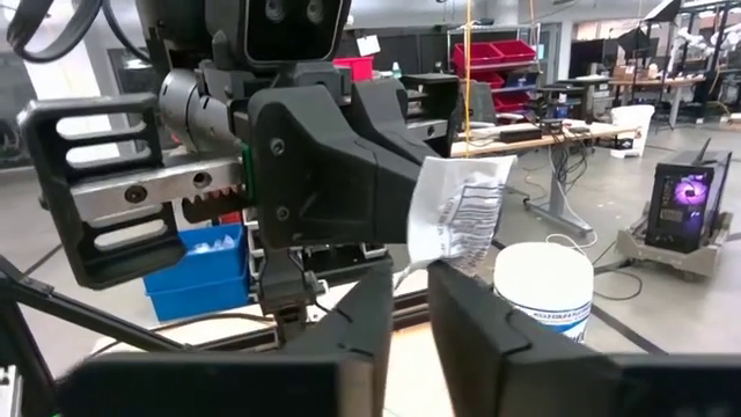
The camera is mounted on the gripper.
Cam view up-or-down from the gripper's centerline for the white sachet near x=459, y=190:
up
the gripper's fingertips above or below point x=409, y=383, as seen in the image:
above
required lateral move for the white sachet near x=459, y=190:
right
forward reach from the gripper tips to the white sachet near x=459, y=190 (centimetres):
0.6
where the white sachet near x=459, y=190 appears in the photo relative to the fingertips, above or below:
above
